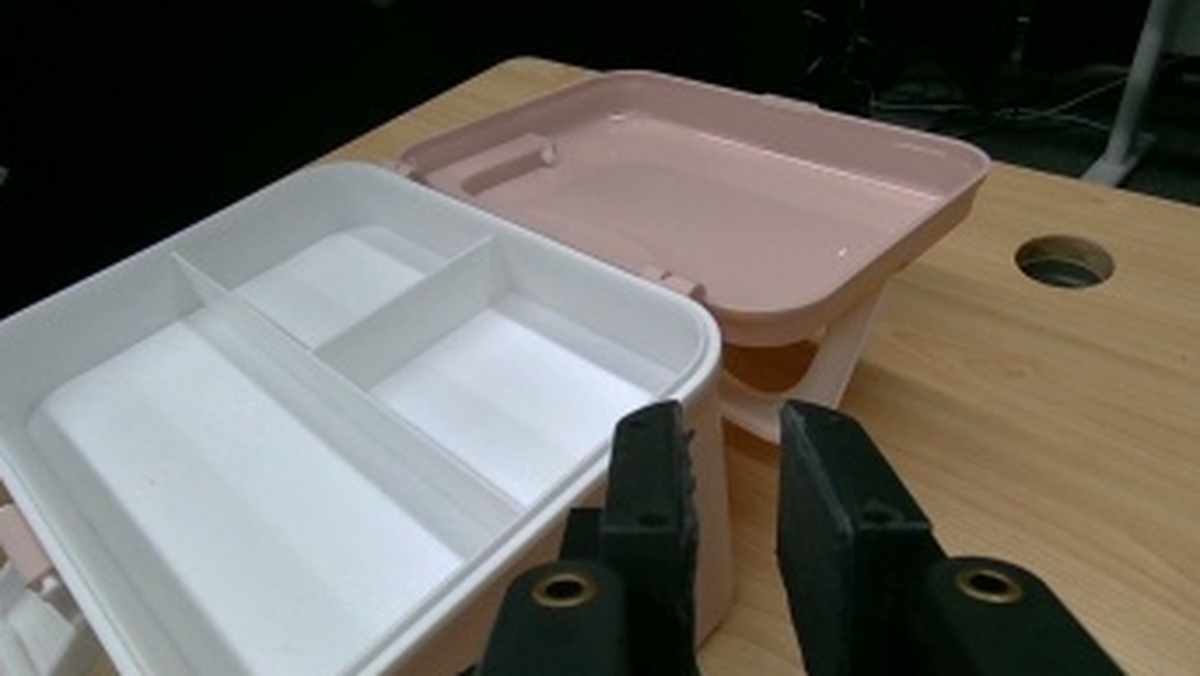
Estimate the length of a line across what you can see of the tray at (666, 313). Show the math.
Physical size ≈ 15.6 cm
Edge pixels: (72, 592), (605, 262)
Size in pixels = √((605 - 72)² + (592 - 262)²) = 627 px
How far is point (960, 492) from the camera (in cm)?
31.8
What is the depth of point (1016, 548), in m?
0.296
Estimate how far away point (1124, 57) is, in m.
1.904
